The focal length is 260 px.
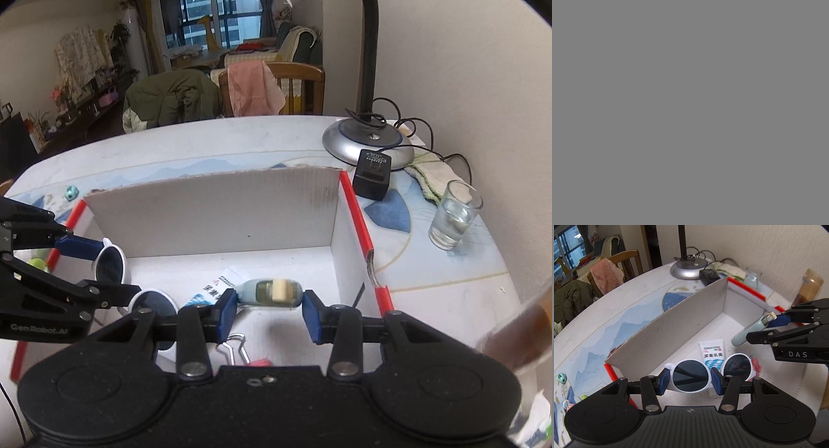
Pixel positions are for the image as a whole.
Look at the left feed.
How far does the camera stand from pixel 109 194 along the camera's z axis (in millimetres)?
230

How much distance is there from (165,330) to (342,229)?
188 millimetres

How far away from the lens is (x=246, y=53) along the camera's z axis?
214.1cm

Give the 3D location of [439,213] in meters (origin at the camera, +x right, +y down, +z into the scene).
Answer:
(0.213, -0.028, 0.275)

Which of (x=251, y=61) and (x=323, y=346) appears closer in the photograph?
(x=323, y=346)

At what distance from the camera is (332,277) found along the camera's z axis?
0.894 ft

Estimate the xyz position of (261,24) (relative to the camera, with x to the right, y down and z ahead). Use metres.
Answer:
(-0.175, -3.715, 3.387)

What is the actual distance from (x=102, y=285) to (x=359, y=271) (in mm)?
182

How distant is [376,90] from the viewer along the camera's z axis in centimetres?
81.3

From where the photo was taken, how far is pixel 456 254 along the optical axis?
0.914 feet

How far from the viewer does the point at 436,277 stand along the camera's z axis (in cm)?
26.1

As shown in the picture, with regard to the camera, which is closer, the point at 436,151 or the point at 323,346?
the point at 323,346

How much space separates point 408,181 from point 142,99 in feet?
4.217

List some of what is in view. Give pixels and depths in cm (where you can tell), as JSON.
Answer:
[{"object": "binder clip", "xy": [235, 348], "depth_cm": 22.7}, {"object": "black adapter", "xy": [372, 172], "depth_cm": 33.3}, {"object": "pale blue correction-tape dispenser", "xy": [270, 293], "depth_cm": 12.9}, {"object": "glass", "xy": [452, 221]}]

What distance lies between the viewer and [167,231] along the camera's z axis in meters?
0.273

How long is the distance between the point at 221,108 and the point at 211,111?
0.168 ft

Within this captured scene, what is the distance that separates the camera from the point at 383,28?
614 mm

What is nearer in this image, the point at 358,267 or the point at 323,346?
the point at 358,267
